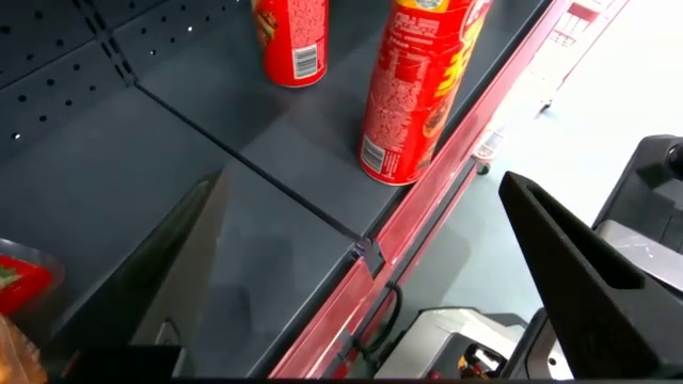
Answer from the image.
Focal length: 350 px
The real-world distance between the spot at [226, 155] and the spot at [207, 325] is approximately 14.9 cm.
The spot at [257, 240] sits 27.8 cm from the camera.
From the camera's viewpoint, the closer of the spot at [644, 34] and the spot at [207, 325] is the spot at [207, 325].
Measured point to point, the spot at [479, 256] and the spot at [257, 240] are 118.4 cm apart.
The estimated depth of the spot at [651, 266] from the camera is 41.8 cm.
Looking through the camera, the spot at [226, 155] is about 31.8 cm away.
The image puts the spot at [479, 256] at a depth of 129.8 cm.
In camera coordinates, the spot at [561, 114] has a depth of 168.8 cm.
